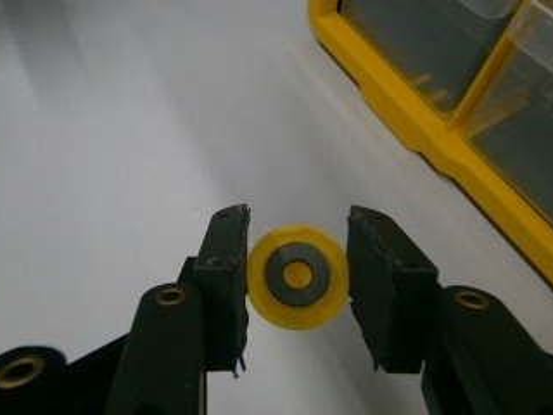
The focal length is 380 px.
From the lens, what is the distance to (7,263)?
0.659 feet

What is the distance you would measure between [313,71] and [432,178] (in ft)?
0.373

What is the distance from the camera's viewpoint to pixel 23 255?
0.667 ft

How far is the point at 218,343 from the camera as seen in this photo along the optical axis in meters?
0.067

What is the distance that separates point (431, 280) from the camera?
2.72 inches

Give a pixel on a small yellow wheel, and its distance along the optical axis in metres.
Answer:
[298,277], 0.088 metres

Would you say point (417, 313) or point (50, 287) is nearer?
point (417, 313)

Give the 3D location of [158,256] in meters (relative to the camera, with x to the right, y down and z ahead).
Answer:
(-0.065, 0.027, 0.204)

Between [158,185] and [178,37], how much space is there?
0.448 ft

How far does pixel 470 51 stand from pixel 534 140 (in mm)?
52

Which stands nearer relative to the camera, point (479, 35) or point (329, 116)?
point (479, 35)

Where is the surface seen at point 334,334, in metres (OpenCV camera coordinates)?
(0.028, 0.063, 0.186)

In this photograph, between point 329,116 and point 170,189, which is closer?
point 170,189

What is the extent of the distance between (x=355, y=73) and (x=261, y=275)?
0.205 meters

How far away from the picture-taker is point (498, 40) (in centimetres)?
17.1

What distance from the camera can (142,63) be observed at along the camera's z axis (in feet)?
0.905

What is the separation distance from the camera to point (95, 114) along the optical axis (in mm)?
252

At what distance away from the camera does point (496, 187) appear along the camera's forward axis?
0.662 ft
